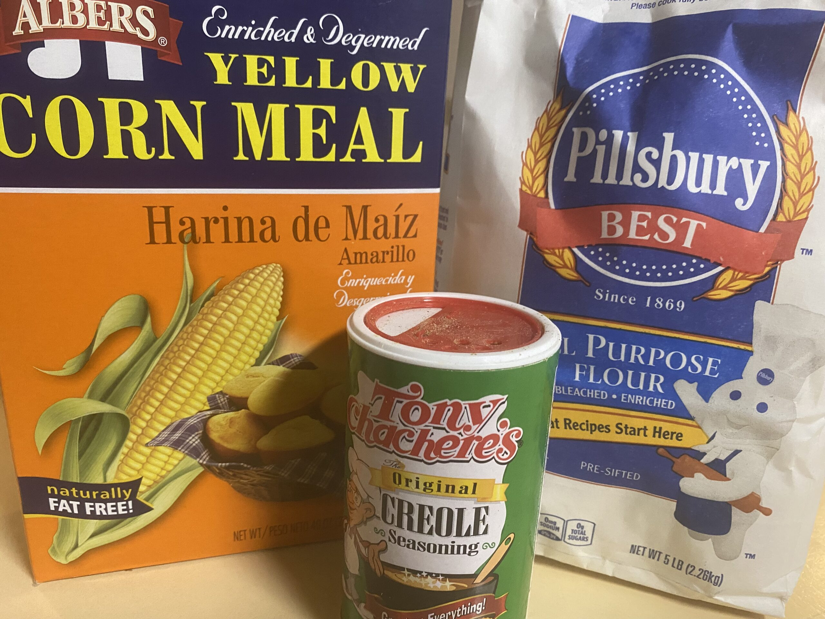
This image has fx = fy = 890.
### Please compute the straight-line distance between the pillsbury logo at pixel (667, 178) and the red plastic lid at pixel (453, 323). Use centimetres. Roughly is fine.
about 9cm

### Let me know the depth of the 'best' red banner at pixel (657, 231). Use centimetres. Roughly is fine.
about 32cm

### Report the depth value at the red plastic lid. Use centimetres. Roughly is fine.
about 31cm

### Quick sanity check: the pillsbury logo at pixel (667, 178) more than 20cm out from the camera?
yes

### How far does pixel (479, 157) lie from the point of view of this shot, in centimetres? Roughly is fine.
about 35cm

### what is distance of pixel (606, 134) to the camera
Use centimetres. Roughly is fine.
about 33cm

